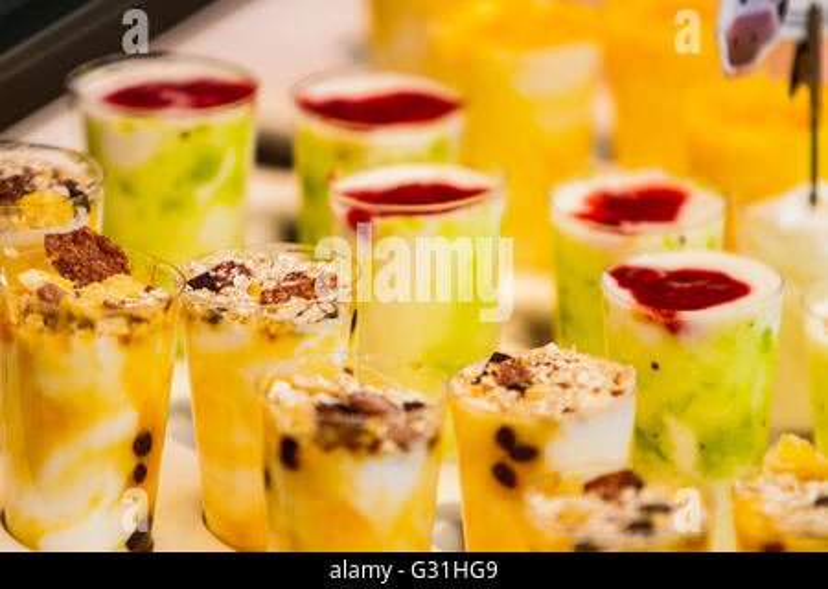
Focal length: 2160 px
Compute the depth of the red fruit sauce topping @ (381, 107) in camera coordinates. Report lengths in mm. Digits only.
1114

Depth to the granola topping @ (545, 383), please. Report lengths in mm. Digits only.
784

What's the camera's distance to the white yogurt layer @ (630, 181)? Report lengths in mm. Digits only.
1043

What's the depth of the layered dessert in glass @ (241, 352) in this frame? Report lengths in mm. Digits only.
809

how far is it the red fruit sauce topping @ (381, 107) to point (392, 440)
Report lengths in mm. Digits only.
408

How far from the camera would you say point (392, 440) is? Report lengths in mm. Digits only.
732

